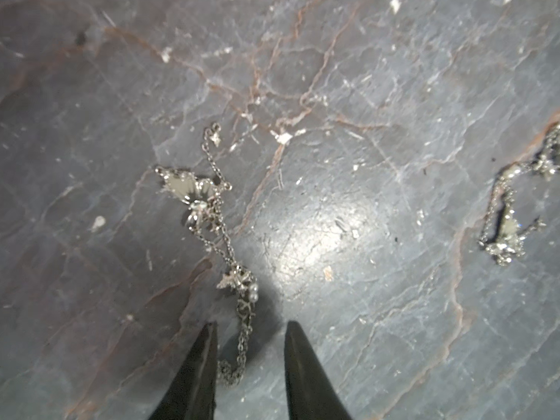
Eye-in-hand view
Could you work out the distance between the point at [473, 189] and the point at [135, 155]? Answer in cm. 14.1cm
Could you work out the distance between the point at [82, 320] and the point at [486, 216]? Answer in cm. 17.3cm
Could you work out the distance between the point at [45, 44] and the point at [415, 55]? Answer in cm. 13.2cm
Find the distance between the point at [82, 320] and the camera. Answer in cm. 8.4cm
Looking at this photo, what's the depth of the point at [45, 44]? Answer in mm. 68mm
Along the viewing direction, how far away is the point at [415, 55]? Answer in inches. 4.2in
